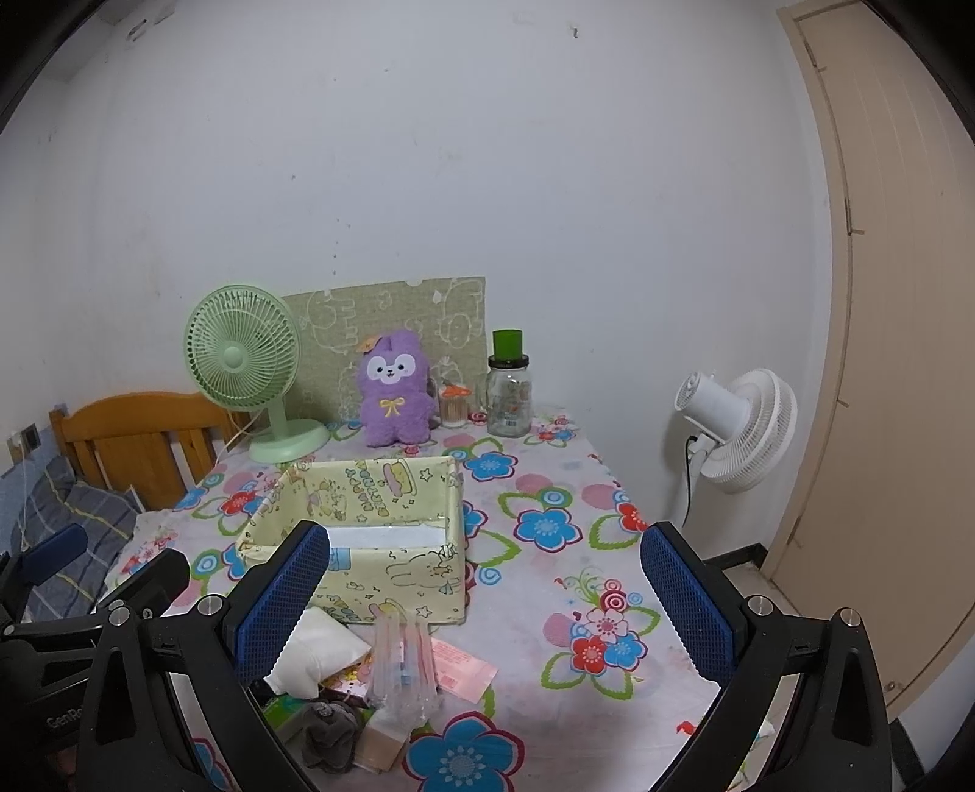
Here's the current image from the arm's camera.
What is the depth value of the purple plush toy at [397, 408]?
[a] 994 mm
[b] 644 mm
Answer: b
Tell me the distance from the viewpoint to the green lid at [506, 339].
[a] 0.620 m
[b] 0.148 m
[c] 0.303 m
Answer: a
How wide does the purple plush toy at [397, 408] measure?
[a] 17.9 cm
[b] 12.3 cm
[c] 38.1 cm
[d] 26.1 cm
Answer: b
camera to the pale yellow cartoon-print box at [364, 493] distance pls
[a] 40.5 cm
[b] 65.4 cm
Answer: a
